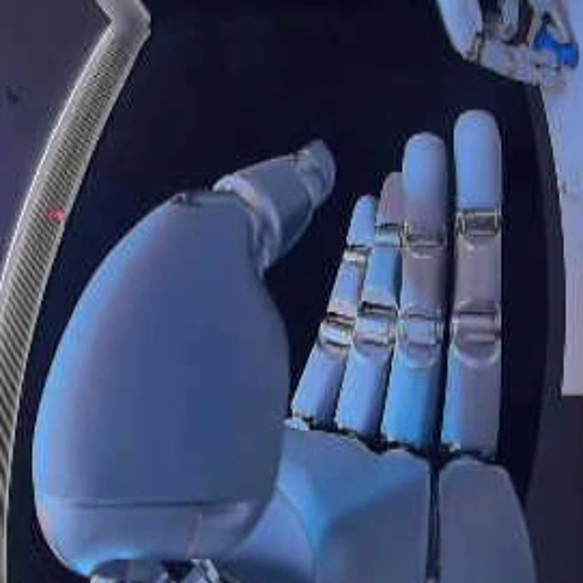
How far does the camera sit from the point at (201, 24)? No need to be exact. Don't use digits.
=> one thousand two hundred fourteen millimetres
Please tell me whether the point at (368, 125) or the point at (218, 147) is farther from the camera.
=> the point at (218, 147)
Measure the point at (407, 95) to the point at (93, 231), straight line. No need to be exact. Don't use digits.
=> one thousand three hundred twenty-four millimetres
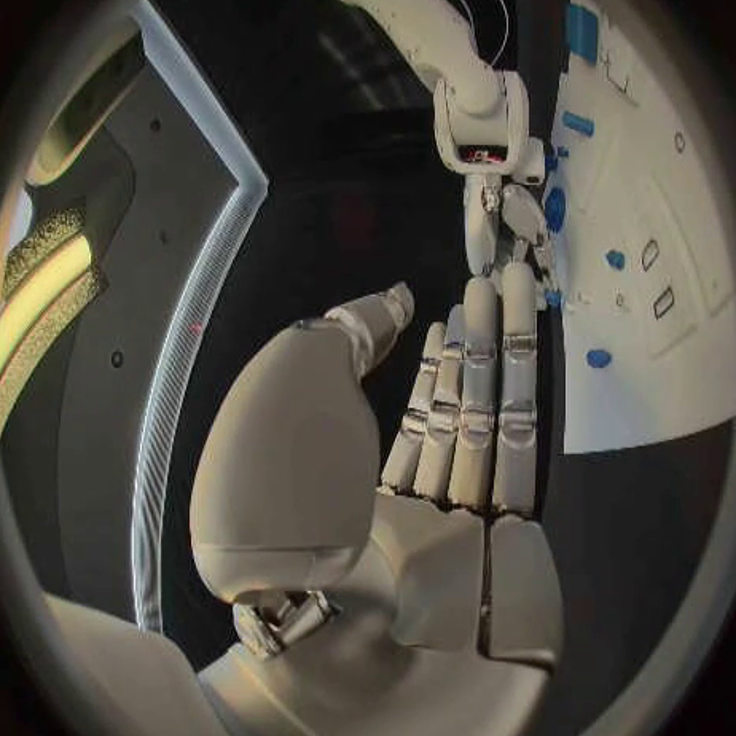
How far does the camera sit from the point at (201, 199)? No need to be exact. Don't use digits.
=> one thousand one hundred seventy-four millimetres
Please tell me whether the point at (408, 270) or the point at (364, 233) is farther from the camera.
=> the point at (364, 233)
Measure the point at (383, 212) to the point at (373, 250), straight line. No need to be exact. Don't use digits.
=> two hundred five millimetres
